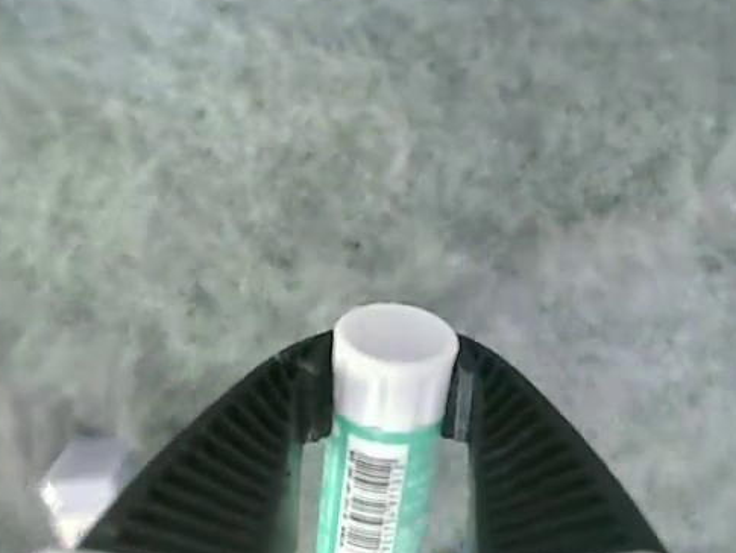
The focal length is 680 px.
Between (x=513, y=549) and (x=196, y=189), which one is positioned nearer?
(x=513, y=549)

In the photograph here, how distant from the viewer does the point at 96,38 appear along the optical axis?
133 millimetres

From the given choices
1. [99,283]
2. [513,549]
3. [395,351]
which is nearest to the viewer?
[513,549]

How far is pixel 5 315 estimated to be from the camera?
154mm

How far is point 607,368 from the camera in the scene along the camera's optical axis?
0.452ft

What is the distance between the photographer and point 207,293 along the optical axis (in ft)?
0.475

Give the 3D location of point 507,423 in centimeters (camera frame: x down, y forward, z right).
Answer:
(2.3, 10.7, 2.2)

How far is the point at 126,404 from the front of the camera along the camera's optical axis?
0.522 ft

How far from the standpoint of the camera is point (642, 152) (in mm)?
119

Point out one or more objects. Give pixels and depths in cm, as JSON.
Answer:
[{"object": "green-and-white glue stick", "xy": [375, 486], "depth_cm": 12.2}]

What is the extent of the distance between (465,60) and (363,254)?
0.042 metres

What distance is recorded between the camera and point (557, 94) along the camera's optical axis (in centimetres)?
11.8

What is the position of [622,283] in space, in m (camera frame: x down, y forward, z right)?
(0.001, 0.130, 0.050)

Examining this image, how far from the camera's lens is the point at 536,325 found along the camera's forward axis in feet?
0.448

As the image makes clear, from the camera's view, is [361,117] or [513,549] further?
[361,117]

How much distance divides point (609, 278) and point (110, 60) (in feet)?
0.342

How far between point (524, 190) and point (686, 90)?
0.033 m

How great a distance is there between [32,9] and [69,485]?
98 millimetres
